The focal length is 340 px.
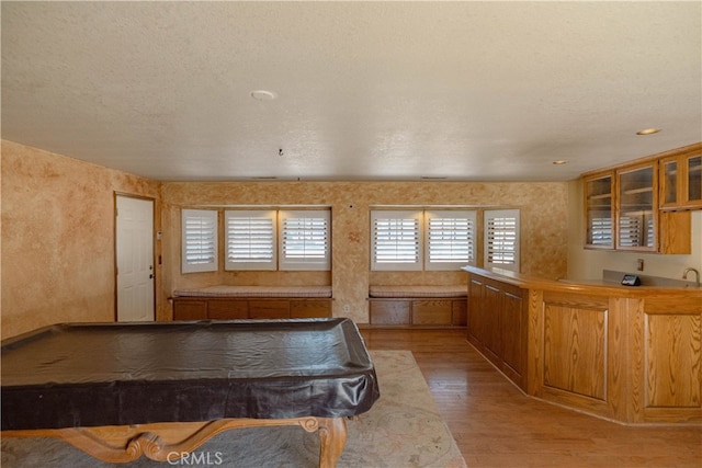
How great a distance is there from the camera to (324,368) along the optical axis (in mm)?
2014

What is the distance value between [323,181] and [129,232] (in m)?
2.91

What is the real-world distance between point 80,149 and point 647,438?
18.2ft

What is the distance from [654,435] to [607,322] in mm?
876

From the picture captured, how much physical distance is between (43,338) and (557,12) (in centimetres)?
369

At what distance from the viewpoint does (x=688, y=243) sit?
142 inches

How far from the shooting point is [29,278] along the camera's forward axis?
3.21 metres

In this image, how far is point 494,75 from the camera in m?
1.76

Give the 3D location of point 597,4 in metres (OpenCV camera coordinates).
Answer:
(0.88, -0.82, 1.22)

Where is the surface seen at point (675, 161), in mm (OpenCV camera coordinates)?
(3265, -729, 3432)

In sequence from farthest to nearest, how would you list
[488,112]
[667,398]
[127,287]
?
[127,287]
[667,398]
[488,112]

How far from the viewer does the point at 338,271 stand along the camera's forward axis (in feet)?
18.7

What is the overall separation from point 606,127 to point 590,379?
2133 mm

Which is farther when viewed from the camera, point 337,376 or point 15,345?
point 15,345

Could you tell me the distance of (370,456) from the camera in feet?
7.88

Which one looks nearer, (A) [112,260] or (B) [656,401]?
(B) [656,401]

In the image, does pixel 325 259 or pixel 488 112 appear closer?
pixel 488 112

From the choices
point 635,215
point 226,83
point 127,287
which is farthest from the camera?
point 127,287

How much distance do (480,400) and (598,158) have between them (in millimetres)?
2891

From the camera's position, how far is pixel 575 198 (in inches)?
215

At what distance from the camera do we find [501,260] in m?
5.91

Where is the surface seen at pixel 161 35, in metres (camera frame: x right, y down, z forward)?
(-0.78, -0.82, 1.41)

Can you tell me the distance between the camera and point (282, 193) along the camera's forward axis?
5.64 metres
